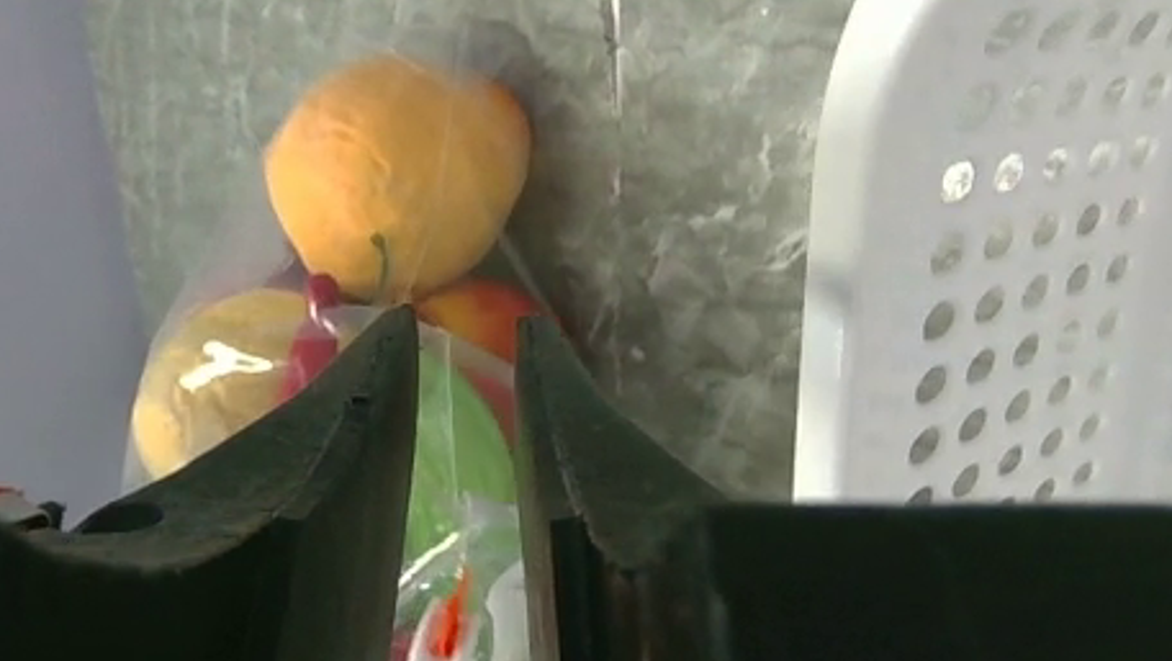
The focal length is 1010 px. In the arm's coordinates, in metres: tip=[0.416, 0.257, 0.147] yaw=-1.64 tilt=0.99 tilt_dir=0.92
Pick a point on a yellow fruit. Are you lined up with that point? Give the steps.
Yellow fruit: at (212, 379)
Where the gripper would land if it went straight down: (943, 153)
Error right in the image ≈ -0.122 m
Error up in the image ≈ -0.071 m
Image right, in the arm's axes = (cos(yaw), sin(yaw)) = (cos(-1.64), sin(-1.64)) = (-0.069, -0.998)
Image up, in the arm's axes = (-sin(yaw), cos(yaw)) = (0.998, -0.069)
Move = error right · image right + error up · image up = -0.122 · (-0.069, -0.998) + (-0.071) · (0.998, -0.069) = (-0.062, 0.127) m
Target = tip + move = (0.416, 0.257) + (-0.062, 0.127) = (0.354, 0.384) m
Distance to move = √((-0.062)² + 0.127²) = 0.141 m
Lined up (within 0.02 m)? 0.141 ≥ 0.02, so no
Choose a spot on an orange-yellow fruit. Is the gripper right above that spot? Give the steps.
Orange-yellow fruit: at (394, 168)
Where the gripper would land if it went straight down: (943, 153)
Error right in the image ≈ -0.117 m
Error up in the image ≈ -0.021 m
Image right, in the arm's axes = (cos(yaw), sin(yaw)) = (cos(-1.64), sin(-1.64)) = (-0.069, -0.998)
Image up, in the arm's axes = (-sin(yaw), cos(yaw)) = (0.998, -0.069)
Move = error right · image right + error up · image up = -0.117 · (-0.069, -0.998) + (-0.021) · (0.998, -0.069) = (-0.013, 0.118) m
Target = tip + move = (0.416, 0.257) + (-0.013, 0.118) = (0.403, 0.375) m
Distance to move = √((-0.013)² + 0.118²) = 0.119 m
Lined up (within 0.02 m)? 0.119 ≥ 0.02, so no
